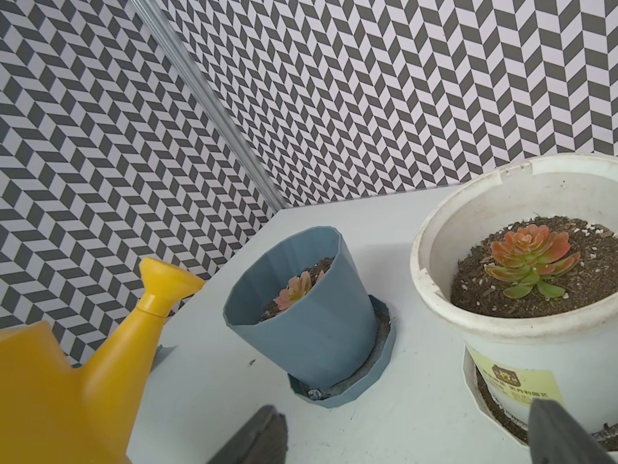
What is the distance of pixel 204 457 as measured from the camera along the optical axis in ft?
1.321

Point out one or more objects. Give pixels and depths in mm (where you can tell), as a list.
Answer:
- red-green succulent (529, 262): 210 mm
- blue pot (315, 323): 308 mm
- white pot (556, 349): 150 mm
- pink succulent (297, 290)

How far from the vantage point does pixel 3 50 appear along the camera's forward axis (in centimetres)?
65.9

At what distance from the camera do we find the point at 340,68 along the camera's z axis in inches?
22.34

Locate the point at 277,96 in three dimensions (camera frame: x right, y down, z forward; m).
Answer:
(-0.056, -0.259, 0.704)

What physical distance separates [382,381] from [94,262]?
0.616 meters

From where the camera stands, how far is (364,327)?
34.9cm

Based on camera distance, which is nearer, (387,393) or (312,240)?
(387,393)

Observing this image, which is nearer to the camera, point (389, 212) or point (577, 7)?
point (577, 7)

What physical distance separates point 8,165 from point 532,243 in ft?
2.573

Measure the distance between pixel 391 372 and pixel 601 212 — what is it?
24.3cm

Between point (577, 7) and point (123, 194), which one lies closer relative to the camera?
point (577, 7)

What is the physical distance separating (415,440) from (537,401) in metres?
0.241

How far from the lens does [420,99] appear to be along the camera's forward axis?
50.9 cm

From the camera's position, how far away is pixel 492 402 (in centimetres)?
25.4

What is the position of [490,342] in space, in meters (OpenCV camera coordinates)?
(0.102, 0.059, 0.172)

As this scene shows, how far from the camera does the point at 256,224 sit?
96.5cm

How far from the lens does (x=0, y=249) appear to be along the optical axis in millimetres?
654
